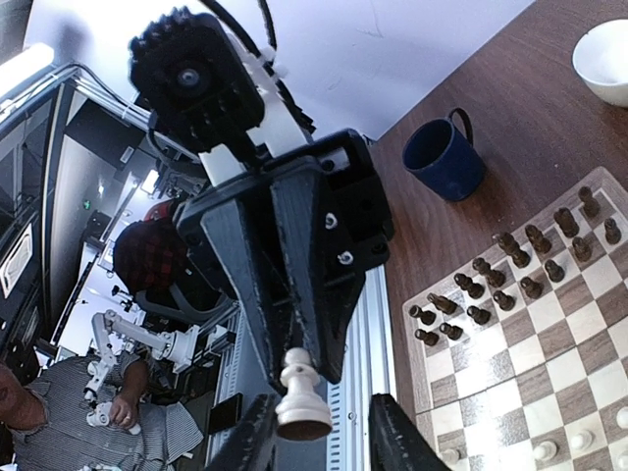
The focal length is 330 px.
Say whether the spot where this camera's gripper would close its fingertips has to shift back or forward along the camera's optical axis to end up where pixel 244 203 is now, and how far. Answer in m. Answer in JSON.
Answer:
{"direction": "forward", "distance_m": 0.048}

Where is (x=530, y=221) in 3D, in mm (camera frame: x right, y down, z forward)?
(221, -12, 301)

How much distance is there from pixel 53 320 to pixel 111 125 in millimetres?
5025

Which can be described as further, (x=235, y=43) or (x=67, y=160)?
(x=67, y=160)

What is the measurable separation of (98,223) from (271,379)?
533.3 centimetres

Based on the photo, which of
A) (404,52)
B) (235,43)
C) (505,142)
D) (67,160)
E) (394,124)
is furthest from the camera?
(67,160)

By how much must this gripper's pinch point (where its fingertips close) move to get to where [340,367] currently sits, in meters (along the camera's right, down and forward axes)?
(0.006, -0.010, 0.013)

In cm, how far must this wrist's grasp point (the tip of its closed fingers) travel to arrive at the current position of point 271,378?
1.9

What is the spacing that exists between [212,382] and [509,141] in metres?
0.902

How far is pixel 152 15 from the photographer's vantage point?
52.6 centimetres

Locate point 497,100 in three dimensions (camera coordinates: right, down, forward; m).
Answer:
(0.284, -0.210, 0.449)

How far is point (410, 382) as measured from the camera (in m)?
0.360

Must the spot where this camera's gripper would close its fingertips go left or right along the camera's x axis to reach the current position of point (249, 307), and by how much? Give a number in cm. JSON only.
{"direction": "left", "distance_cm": 2.4}

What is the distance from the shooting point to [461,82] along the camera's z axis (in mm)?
548

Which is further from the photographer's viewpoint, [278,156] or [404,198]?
[404,198]

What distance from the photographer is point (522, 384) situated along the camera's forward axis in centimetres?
23.1

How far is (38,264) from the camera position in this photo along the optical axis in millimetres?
3430

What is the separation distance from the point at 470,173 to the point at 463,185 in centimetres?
2.0

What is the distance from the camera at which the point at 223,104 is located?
0.361 feet

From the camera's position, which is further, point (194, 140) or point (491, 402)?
point (491, 402)

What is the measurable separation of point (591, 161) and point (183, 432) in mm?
1102

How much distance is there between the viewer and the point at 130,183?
3933mm

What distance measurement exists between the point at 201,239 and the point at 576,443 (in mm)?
293

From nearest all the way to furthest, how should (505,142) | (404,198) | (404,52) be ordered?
1. (505,142)
2. (404,198)
3. (404,52)

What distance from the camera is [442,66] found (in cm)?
60.9

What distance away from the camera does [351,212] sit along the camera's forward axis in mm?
158

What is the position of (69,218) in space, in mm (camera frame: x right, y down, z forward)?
(-3542, -210, 3807)
